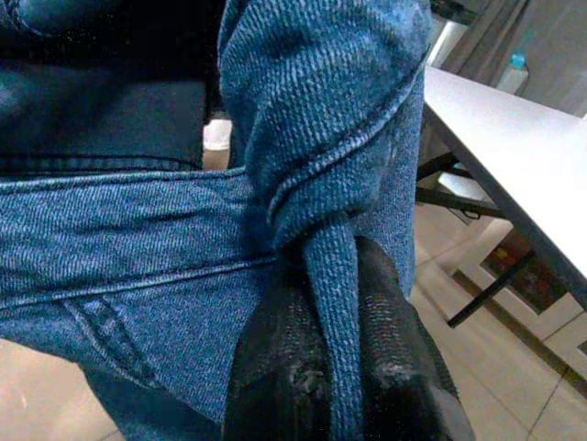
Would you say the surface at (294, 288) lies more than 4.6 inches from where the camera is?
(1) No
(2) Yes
1
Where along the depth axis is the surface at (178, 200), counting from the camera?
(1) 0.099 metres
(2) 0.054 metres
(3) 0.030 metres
1
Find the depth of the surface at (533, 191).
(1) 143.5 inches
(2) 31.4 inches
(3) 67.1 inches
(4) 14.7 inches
4
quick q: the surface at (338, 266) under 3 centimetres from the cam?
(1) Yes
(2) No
2
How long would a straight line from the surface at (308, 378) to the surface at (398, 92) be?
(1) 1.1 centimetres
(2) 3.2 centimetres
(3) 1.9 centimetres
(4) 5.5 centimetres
4
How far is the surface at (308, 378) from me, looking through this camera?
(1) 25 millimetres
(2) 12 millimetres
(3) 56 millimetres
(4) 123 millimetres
3
